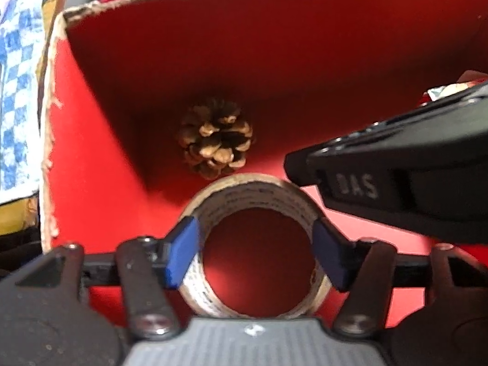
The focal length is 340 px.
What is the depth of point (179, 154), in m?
0.250
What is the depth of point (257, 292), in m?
0.209
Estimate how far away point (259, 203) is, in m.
0.214
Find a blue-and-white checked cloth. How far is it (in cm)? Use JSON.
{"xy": [20, 41], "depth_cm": 33.2}
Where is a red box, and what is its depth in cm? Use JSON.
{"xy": [325, 45], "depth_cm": 21.7}
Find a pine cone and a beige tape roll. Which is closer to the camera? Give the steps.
Pine cone: pixel (214, 136), depth ≈ 21.8 cm
Beige tape roll: pixel (230, 195), depth ≈ 18.7 cm
Depths: 18.7 < 21.8
Closer: beige tape roll
